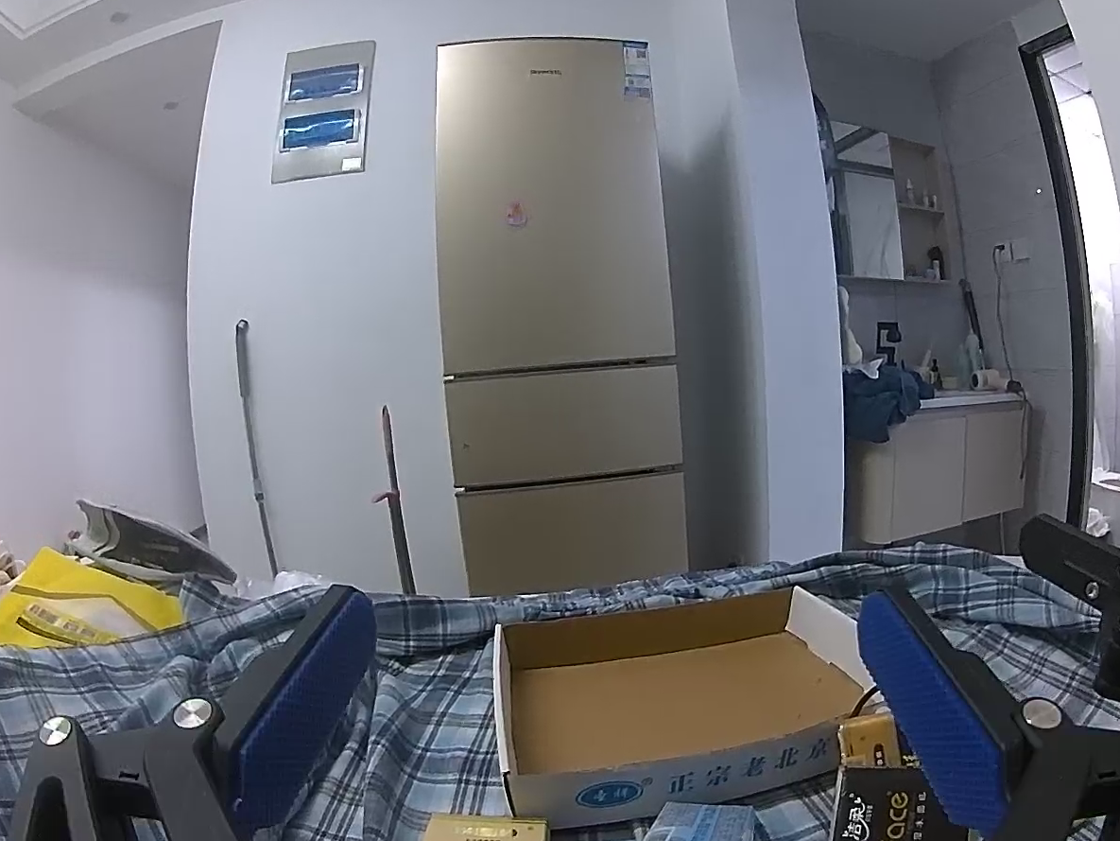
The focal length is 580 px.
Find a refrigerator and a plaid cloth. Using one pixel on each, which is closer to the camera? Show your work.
Refrigerator: at (559, 342), depth ≈ 126.7 cm
Plaid cloth: at (411, 748), depth ≈ 30.2 cm
Comparison: 30.2 < 126.7
Answer: plaid cloth
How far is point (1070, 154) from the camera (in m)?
1.559
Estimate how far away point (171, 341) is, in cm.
258.5
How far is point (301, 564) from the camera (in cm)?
163.0
